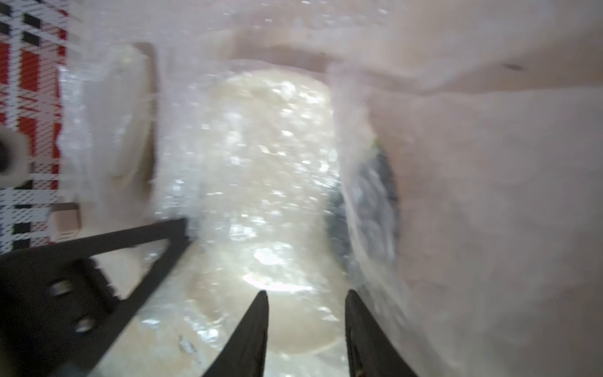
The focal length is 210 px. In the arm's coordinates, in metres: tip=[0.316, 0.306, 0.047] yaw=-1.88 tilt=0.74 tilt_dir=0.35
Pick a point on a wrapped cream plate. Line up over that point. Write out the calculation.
Wrapped cream plate: at (261, 147)
Where the gripper would land: (327, 286)
Offset right in the image ≈ -0.028 m
Offset up in the image ≈ 0.073 m
Image right, in the arm's axes = (cos(yaw), sin(yaw)) = (cos(-1.88), sin(-1.88)) = (-0.304, -0.953)
Image up, in the arm's axes = (-sin(yaw), cos(yaw)) = (0.953, -0.304)
Move = offset right × image right + offset up × image up = -0.028 × (-0.304, -0.953) + 0.073 × (0.953, -0.304) = (0.078, 0.004) m
New position = tip + move = (0.316, 0.306) + (0.078, 0.004) = (0.394, 0.310) m
Distance to move = √(0.078² + 0.004²) = 0.078 m
Lined up already (within 0.02 m)? 0.078 ≥ 0.02, so no
